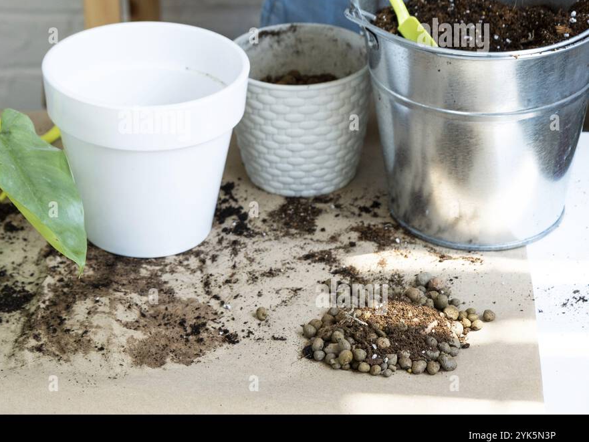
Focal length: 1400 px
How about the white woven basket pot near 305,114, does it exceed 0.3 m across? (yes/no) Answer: No.
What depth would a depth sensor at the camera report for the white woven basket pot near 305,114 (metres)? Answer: 1.33
